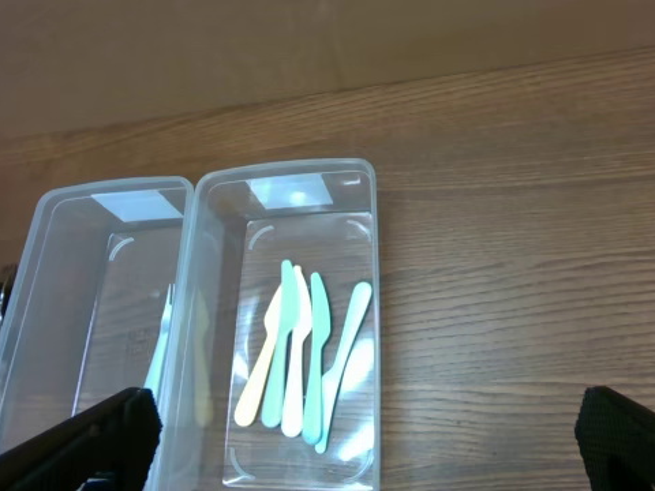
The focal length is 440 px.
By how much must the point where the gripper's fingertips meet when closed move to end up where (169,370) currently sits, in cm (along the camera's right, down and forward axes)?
(-14.3, 7.4, 30.1)

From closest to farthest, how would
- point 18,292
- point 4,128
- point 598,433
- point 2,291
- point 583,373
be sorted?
1. point 598,433
2. point 583,373
3. point 18,292
4. point 2,291
5. point 4,128

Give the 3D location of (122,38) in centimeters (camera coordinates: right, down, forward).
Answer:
(-23.3, -23.6, 52.0)

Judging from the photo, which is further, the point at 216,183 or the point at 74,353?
the point at 74,353

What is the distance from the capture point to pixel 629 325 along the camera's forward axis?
0.41 metres

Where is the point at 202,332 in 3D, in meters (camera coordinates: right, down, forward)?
(-0.131, 0.092, 0.481)

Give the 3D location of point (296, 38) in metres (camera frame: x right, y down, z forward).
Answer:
(-0.035, -0.240, 0.515)

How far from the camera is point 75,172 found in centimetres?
65.0

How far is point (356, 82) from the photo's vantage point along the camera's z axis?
22.75 inches

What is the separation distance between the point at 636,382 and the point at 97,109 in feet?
2.39

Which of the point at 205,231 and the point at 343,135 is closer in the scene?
the point at 205,231

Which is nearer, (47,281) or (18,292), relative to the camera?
(18,292)

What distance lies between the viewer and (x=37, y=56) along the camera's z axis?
548mm

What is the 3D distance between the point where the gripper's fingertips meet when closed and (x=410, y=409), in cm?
36.5

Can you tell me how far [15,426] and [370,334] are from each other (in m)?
0.36

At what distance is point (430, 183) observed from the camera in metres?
0.51

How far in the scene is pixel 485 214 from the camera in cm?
48.2

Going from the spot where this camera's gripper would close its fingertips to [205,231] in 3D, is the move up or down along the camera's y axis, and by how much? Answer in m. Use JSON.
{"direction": "up", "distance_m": 0.050}

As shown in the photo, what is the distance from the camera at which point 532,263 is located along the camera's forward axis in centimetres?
45.0

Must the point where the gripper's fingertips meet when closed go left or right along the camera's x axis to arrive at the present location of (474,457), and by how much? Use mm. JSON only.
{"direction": "right", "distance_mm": 129}

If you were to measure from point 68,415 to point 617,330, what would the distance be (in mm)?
587

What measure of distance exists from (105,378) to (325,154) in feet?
1.20

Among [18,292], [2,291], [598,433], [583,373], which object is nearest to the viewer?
[598,433]

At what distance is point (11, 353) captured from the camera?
454mm

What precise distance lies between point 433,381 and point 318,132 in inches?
13.23

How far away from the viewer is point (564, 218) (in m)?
0.46

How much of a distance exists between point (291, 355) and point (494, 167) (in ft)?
1.02
